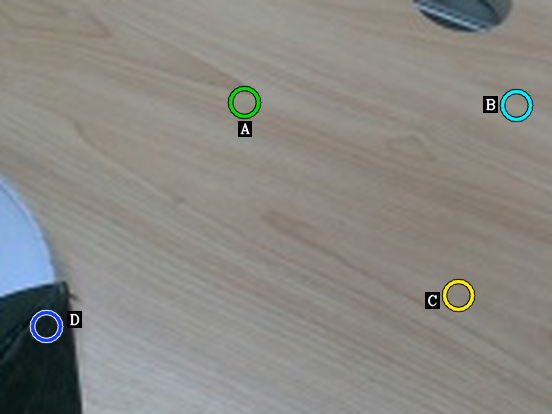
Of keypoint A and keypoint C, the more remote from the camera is keypoint A.
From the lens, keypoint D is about 3.3 inches away.
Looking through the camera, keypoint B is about 12.0 inches away.
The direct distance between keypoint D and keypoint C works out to 7.8 inches.
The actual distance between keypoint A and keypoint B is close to 4.7 inches.
